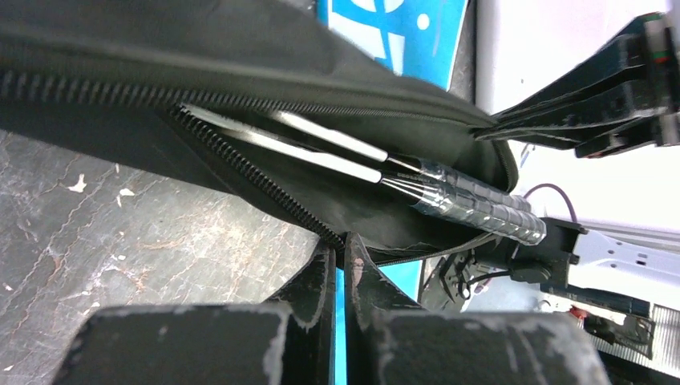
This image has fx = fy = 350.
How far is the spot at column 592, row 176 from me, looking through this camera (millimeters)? 705 mm.
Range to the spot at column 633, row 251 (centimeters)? 41.7 cm.
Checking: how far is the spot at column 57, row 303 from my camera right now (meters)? 0.202 m.
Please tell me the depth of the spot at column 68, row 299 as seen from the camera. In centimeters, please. 20.5 cm.
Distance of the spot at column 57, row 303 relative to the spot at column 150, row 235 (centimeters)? 6.1 cm.
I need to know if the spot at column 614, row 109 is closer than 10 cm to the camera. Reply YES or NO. NO.
